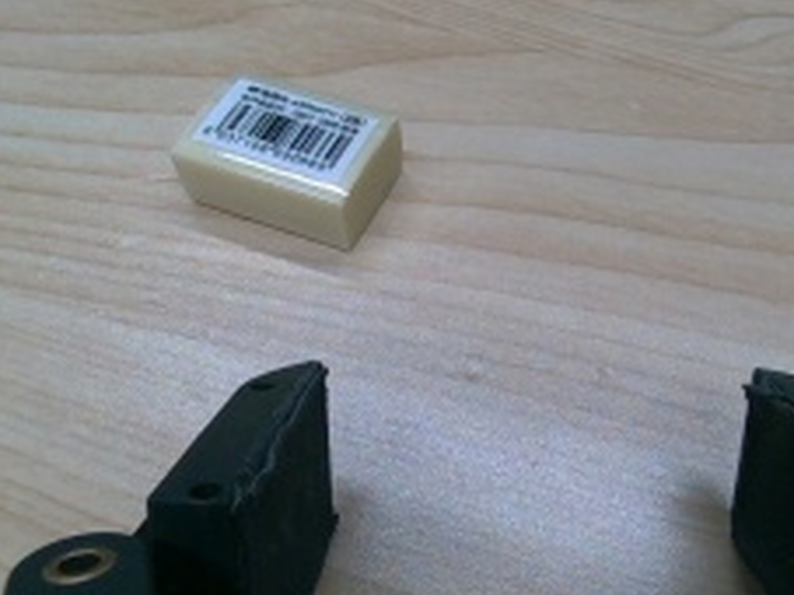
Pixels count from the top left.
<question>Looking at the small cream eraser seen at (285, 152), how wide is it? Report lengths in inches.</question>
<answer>From the image, the width of the small cream eraser seen at (285, 152) is estimated at 0.9 in.</answer>
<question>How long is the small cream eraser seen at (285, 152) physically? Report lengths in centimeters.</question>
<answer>The longest side of the small cream eraser seen at (285, 152) is approximately 3.4 cm.</answer>
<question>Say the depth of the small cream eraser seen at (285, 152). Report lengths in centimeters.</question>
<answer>The distance between the lens and the small cream eraser seen at (285, 152) is 12.4 cm.</answer>
